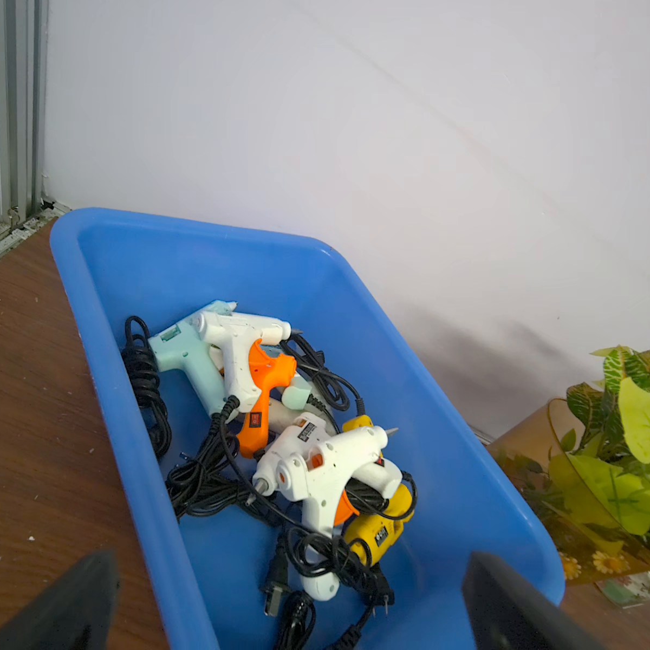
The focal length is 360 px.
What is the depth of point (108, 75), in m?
0.380
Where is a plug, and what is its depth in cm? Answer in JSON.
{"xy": [277, 580], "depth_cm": 28.4}
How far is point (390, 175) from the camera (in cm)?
39.4
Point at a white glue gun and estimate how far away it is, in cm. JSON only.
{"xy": [309, 463], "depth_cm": 28.8}
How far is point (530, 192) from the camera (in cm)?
38.0
